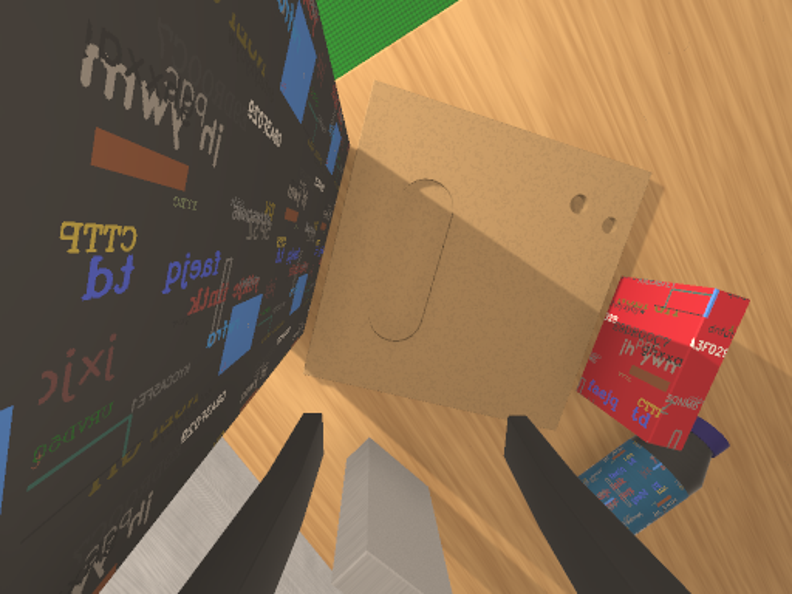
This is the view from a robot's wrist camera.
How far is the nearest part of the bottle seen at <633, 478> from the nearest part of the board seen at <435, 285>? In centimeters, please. 4 centimetres
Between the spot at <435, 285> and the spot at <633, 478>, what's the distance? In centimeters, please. 21 centimetres
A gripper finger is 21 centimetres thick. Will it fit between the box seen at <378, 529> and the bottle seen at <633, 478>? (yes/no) No
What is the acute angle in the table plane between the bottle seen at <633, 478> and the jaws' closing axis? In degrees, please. 39°
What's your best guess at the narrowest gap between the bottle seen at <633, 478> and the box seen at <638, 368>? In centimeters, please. 3 centimetres
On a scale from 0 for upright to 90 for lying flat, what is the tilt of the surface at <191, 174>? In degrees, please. 0°
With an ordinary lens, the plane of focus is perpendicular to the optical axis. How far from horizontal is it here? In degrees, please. 10°
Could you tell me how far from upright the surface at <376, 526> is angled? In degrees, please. 0°
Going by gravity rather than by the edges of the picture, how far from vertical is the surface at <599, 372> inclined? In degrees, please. 0°
